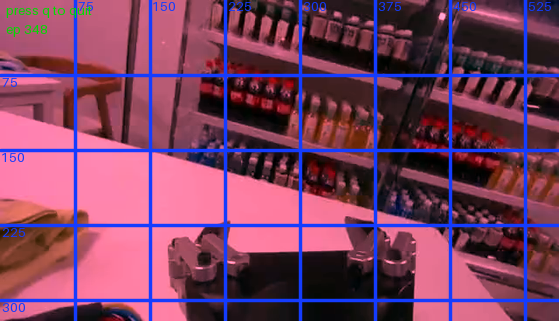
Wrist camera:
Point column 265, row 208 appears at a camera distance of fifty-two centimetres.
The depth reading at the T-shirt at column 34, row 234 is thirty-one centimetres.
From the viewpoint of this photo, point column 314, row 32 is one hundred twenty-two centimetres away.
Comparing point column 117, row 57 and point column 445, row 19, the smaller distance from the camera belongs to point column 445, row 19.
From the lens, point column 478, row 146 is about one hundred twenty-nine centimetres away.
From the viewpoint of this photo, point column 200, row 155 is one hundred forty-one centimetres away.
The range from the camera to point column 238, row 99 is one hundred thirty-one centimetres.
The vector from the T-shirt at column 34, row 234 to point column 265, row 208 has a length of thirty-two centimetres.
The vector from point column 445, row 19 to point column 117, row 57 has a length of one hundred eighty-nine centimetres.
